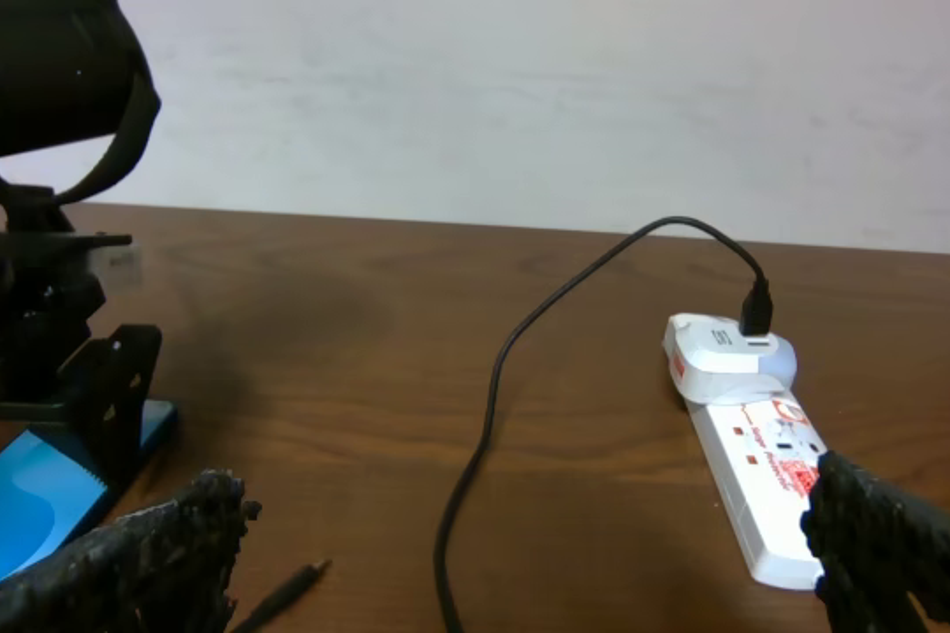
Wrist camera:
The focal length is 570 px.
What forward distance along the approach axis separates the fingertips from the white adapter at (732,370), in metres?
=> 0.225
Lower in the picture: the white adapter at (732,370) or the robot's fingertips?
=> the robot's fingertips
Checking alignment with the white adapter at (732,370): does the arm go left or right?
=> right
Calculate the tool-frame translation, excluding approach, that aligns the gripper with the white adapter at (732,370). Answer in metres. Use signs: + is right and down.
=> (0.131, 0.100)
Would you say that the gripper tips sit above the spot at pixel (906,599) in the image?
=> yes
